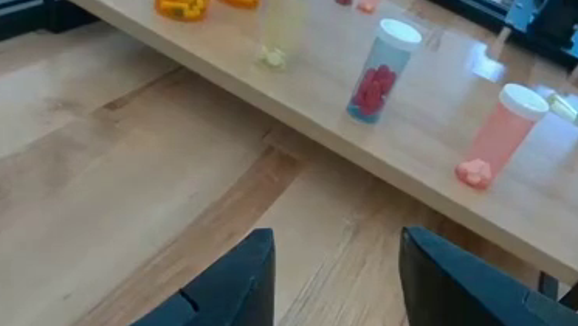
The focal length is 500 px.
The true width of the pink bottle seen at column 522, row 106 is 2.3 cm.
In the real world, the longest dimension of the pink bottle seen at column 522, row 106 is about 6.5 cm.
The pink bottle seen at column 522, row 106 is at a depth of 26.7 cm.
